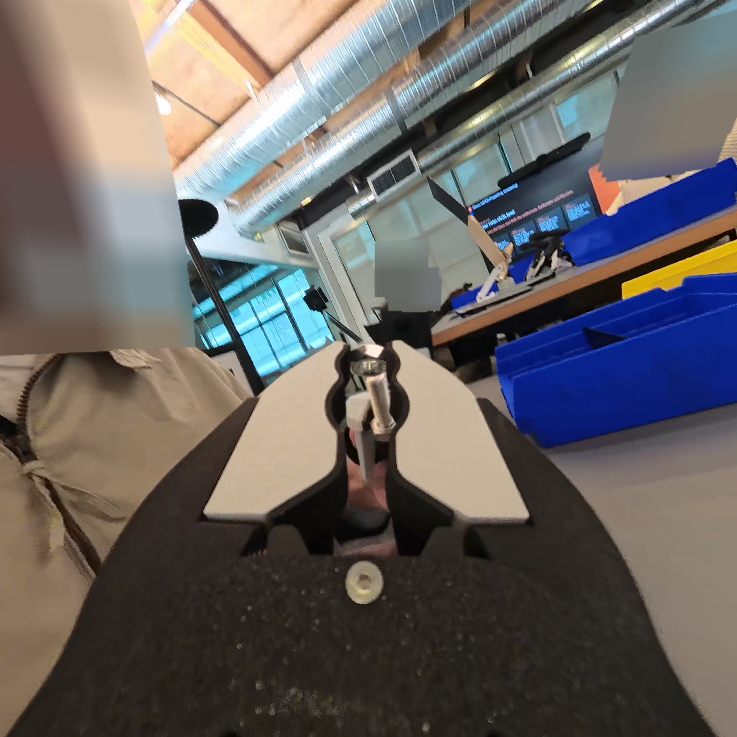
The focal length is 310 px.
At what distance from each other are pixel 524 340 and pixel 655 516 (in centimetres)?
34.8

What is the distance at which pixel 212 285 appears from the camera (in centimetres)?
159.8

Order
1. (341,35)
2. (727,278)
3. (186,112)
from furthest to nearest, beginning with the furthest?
(186,112), (341,35), (727,278)

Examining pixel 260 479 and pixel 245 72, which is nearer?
pixel 260 479

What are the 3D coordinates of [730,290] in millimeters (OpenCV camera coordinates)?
(452, -98, 387)

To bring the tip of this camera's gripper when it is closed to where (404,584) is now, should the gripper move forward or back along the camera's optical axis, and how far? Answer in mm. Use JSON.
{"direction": "back", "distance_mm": 94}

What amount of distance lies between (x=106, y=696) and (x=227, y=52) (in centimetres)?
332.5

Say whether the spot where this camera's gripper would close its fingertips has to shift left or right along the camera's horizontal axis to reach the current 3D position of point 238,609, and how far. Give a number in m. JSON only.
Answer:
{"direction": "left", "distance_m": 0.019}

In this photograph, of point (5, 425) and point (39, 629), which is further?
point (5, 425)

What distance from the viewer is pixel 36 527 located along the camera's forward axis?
21.6cm

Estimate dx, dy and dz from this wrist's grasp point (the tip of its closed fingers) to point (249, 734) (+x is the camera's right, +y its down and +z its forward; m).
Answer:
(-0.014, 0.052, -0.107)

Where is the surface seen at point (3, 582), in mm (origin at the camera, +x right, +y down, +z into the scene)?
(-226, 132, 191)

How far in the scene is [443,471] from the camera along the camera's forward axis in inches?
2.83

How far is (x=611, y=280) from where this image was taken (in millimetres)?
691

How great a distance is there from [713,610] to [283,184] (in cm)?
391.6

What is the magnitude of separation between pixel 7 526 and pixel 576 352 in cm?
66.9

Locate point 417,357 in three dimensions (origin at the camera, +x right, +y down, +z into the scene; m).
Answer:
(0.018, -0.004, 0.114)

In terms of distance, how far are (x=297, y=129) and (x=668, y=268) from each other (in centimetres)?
299.1

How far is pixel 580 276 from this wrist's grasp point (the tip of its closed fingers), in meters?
0.738

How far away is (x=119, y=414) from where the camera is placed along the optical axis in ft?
0.962

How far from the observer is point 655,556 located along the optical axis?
20.9cm

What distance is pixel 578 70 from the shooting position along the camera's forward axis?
3378mm

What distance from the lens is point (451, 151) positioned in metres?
3.931

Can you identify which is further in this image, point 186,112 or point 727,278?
point 186,112

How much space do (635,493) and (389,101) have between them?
356.3cm

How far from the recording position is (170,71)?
7.898ft

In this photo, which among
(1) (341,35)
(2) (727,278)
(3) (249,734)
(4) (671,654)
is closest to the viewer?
(3) (249,734)
